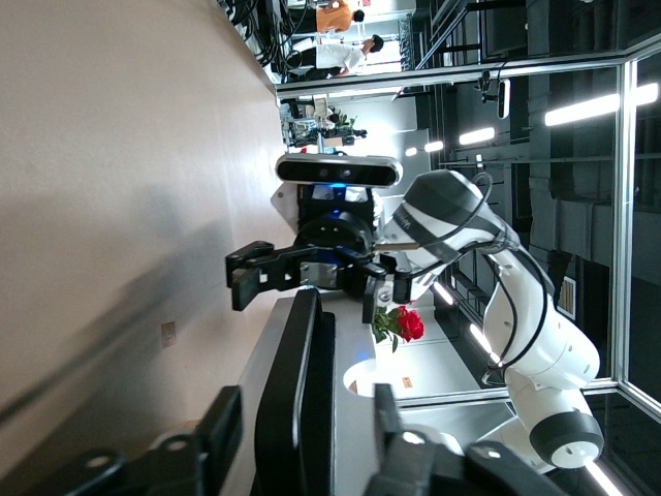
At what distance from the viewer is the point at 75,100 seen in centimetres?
28.3

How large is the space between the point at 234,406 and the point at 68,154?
0.741 ft

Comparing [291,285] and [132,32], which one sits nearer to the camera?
[291,285]

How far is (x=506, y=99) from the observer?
128.2 cm

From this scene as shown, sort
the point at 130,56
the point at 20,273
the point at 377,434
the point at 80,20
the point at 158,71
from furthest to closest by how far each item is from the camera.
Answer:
the point at 158,71, the point at 130,56, the point at 80,20, the point at 20,273, the point at 377,434

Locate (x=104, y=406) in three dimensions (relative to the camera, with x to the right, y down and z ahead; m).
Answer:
(-0.161, 0.109, 0.280)

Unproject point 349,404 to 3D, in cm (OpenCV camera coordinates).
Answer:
(0.8, 7.2, 19.0)

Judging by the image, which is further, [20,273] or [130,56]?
[130,56]

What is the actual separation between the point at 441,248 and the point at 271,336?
27.6 cm

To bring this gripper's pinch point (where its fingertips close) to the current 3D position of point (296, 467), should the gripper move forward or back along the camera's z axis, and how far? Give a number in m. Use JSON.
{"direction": "back", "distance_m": 0.029}

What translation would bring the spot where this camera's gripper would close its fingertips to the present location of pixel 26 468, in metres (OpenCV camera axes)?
(-0.152, 0.052, 0.046)

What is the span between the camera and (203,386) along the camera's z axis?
0.467 m

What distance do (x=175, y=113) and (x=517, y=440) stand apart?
0.811m

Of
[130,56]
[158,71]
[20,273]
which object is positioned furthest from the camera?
[158,71]

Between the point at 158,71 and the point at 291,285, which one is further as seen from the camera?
the point at 158,71

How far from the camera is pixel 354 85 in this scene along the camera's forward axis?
1.274 m

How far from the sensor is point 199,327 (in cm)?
47.5

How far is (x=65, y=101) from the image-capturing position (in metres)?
0.271

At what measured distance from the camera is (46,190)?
0.245 meters

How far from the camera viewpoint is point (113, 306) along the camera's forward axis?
303mm

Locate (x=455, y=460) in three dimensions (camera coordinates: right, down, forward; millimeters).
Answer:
(35, 59, 113)

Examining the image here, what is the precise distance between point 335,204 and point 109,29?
24.2cm

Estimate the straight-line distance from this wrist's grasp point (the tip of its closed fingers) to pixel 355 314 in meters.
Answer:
0.132

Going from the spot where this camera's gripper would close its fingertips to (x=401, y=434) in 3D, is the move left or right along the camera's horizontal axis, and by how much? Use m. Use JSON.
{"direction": "right", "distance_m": 0.030}

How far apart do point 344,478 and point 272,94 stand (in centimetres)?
134.8

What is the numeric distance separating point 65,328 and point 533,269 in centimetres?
56.1

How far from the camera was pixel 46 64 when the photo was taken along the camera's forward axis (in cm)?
25.7
